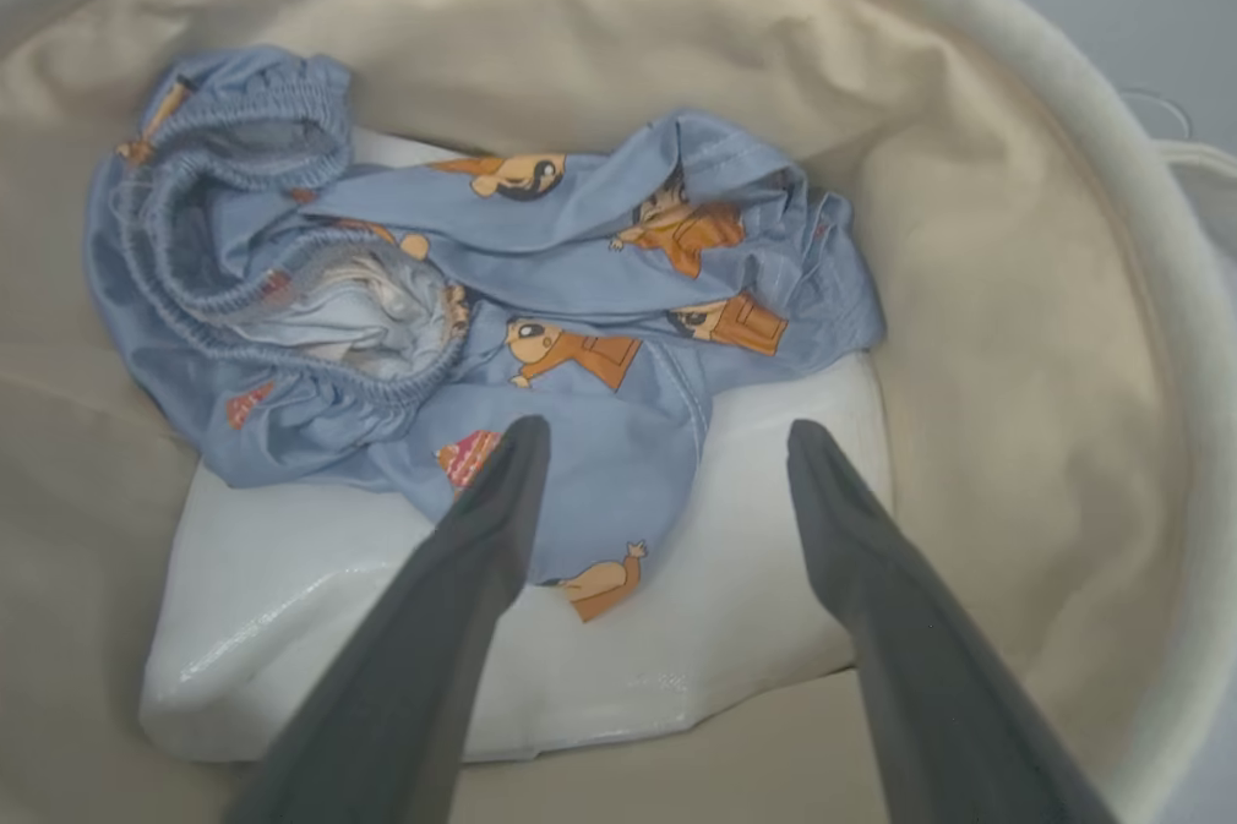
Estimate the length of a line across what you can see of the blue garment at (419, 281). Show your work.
Physical size: about 20.3 cm
Edges: (97, 172), (728, 387)
Apparent size = sqrt((728 - 97)^2 + (387 - 172)^2) = 667 px
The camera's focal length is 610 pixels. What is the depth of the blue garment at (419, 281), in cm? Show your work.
Depth = focal length * physical size / apparent size = 610 * 20.3 / 667 = 18.6 cm
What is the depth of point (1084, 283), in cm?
13.7
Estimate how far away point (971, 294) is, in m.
0.166
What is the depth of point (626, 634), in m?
0.187
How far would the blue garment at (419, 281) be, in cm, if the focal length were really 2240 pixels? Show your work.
Depth = focal length * physical size / apparent size = 2240 * 20.3 / 667 = 68.2 cm
